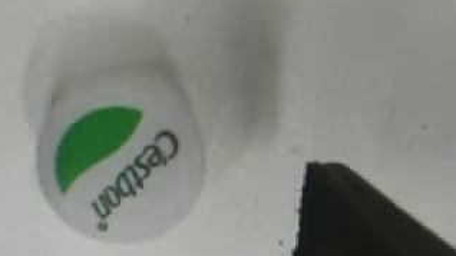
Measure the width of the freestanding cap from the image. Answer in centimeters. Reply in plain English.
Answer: That'd be about 3 cm.
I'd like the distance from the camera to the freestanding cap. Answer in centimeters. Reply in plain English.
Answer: I'd estimate 12 cm.
